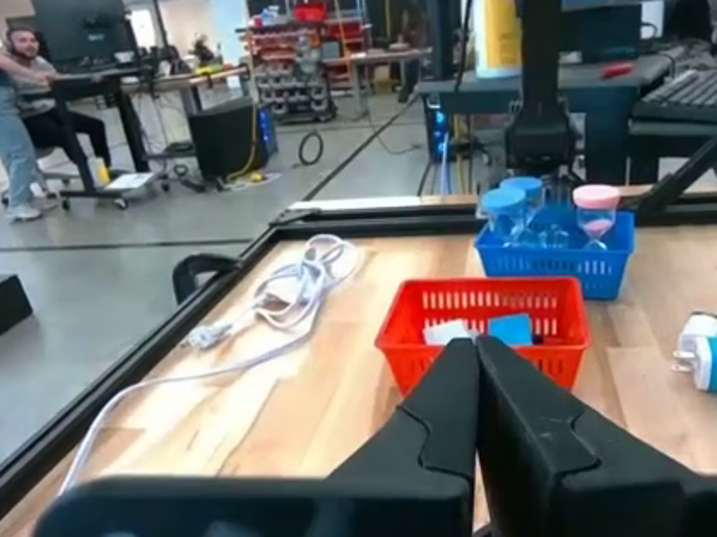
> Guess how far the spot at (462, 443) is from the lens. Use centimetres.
Roughly 6.4 cm.
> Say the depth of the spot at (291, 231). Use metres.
About 0.781 m.
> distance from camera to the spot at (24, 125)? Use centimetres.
384.9 cm, roughly.
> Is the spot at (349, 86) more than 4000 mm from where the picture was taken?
Yes.
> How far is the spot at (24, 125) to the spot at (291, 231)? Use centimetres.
380.1 cm or so.
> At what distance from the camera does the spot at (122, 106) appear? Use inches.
Close to 160.8 in.
